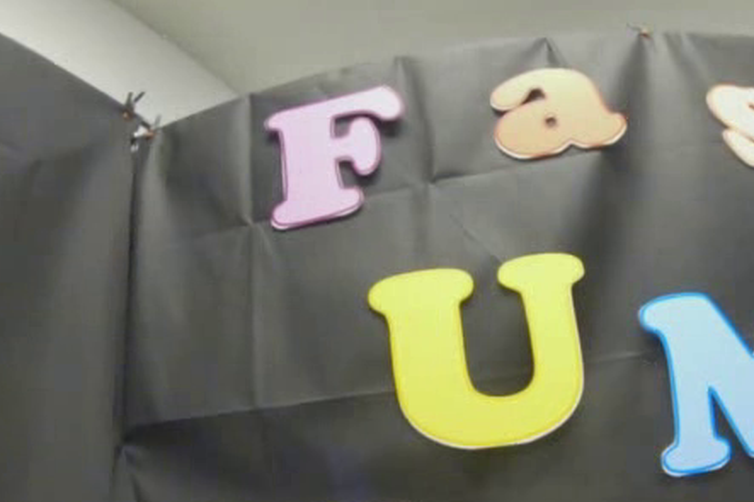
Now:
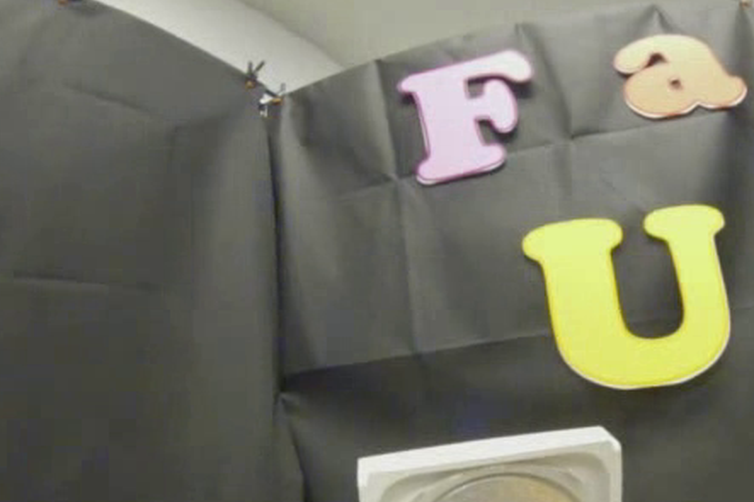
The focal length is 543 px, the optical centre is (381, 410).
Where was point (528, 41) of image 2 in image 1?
[404, 76]
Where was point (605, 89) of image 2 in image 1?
[476, 127]
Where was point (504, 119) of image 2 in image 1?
[366, 161]
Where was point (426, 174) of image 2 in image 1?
[280, 218]
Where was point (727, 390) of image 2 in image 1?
[578, 448]
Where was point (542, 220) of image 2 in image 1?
[391, 270]
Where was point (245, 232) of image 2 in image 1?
[97, 274]
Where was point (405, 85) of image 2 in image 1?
[273, 123]
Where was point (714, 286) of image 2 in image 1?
[568, 340]
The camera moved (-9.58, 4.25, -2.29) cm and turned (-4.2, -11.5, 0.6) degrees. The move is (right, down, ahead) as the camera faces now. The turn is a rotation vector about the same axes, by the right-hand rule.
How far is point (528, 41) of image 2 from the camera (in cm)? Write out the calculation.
Same point in image 1: (404, 76)
Lens distortion: too large to triangulate
Estimated depth: about 88.5 cm
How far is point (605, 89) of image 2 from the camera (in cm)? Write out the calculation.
Same point in image 1: (476, 127)
Lens distortion: too large to triangulate
Estimated depth: about 82.6 cm
